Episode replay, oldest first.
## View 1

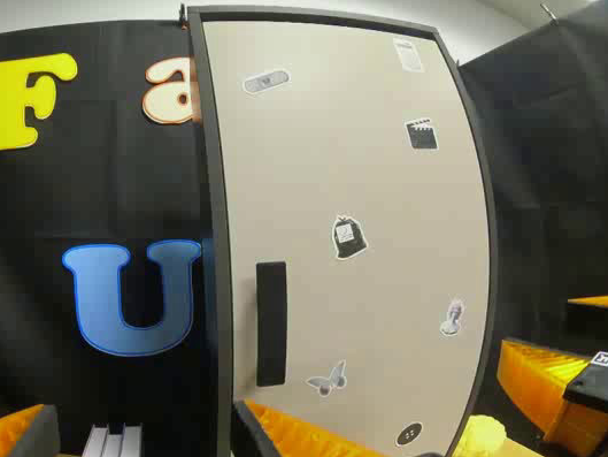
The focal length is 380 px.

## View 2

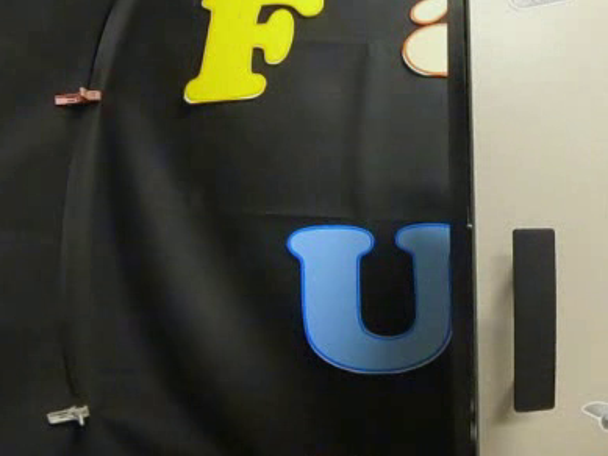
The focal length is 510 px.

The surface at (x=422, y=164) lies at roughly 89.1 cm from the camera.
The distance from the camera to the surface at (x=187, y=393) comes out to 94.9 cm.
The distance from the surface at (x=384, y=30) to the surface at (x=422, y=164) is 35.4 cm.
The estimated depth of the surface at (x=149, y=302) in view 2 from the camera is 97.7 cm.
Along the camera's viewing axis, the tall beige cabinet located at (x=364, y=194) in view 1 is 41.8 cm out.
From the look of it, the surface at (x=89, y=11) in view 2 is 100.3 cm from the camera.
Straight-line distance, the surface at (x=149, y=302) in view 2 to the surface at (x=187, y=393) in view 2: 21.4 cm.
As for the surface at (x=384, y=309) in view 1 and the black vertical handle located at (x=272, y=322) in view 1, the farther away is the surface at (x=384, y=309) in view 1.
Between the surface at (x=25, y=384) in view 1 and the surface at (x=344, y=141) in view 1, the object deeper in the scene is the surface at (x=25, y=384) in view 1.
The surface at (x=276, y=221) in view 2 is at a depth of 93.7 cm.
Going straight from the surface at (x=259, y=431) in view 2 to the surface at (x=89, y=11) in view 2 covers 108.6 cm.
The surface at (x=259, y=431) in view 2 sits 89.9 cm from the camera.
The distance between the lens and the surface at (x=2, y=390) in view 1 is 58.4 cm.
